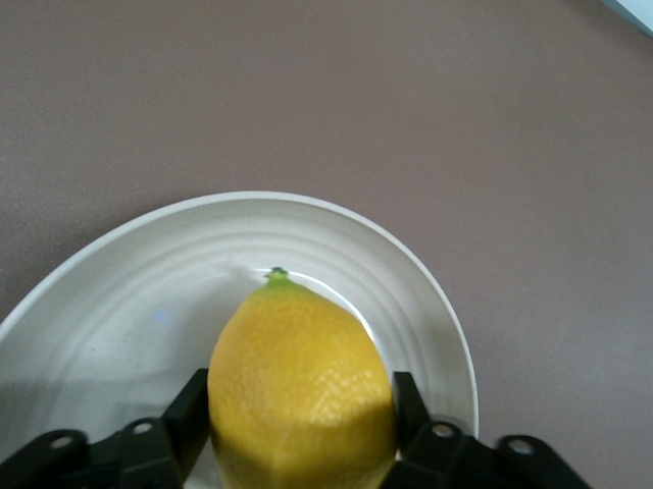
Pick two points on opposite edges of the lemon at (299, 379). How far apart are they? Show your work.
True size ~ 6.0 cm
Opposite edges: (207, 379), (389, 379)
Size in pixels = 389 - 207 = 182 px
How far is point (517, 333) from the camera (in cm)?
23.2
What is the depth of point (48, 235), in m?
0.141
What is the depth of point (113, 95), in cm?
15.2
